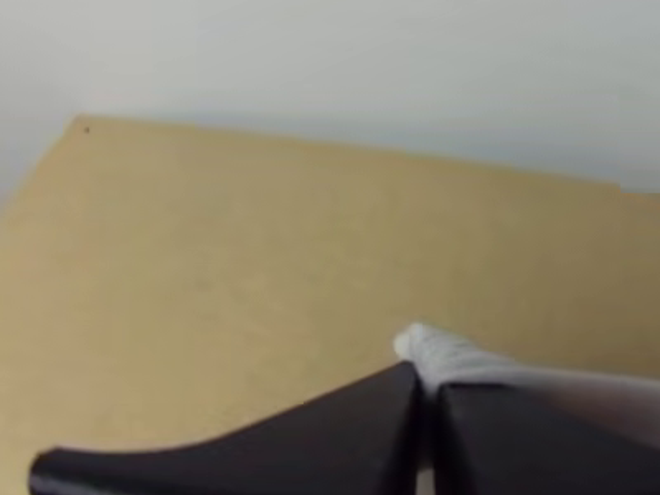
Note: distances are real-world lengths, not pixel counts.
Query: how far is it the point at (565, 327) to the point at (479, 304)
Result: 62 millimeters
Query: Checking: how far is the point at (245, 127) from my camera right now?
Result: 520 millimeters
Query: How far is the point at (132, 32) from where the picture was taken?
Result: 464 millimeters
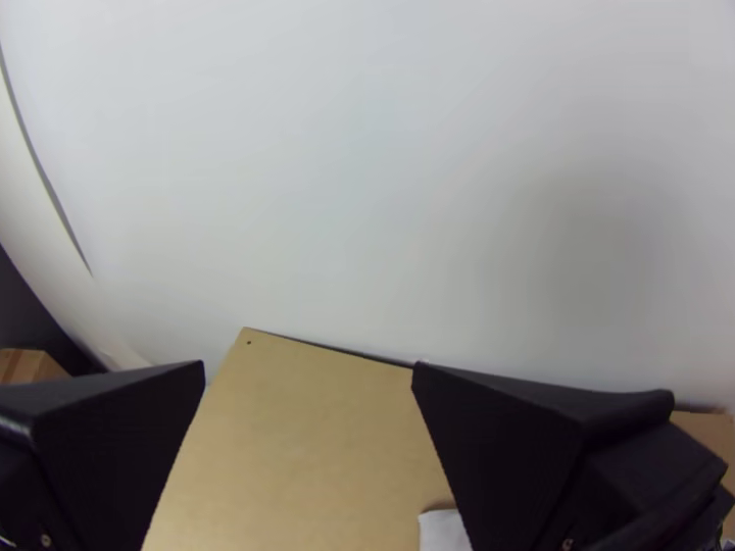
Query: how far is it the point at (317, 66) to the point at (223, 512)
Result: 526 millimeters
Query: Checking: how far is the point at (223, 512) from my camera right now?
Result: 355 millimeters
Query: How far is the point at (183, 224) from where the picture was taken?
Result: 448 millimeters
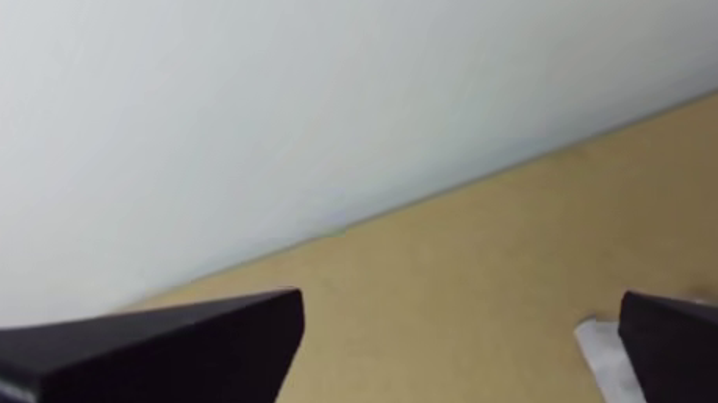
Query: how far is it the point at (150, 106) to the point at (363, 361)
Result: 302 millimeters
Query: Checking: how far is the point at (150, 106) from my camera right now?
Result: 480 millimeters
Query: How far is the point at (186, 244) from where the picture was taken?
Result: 584 millimeters
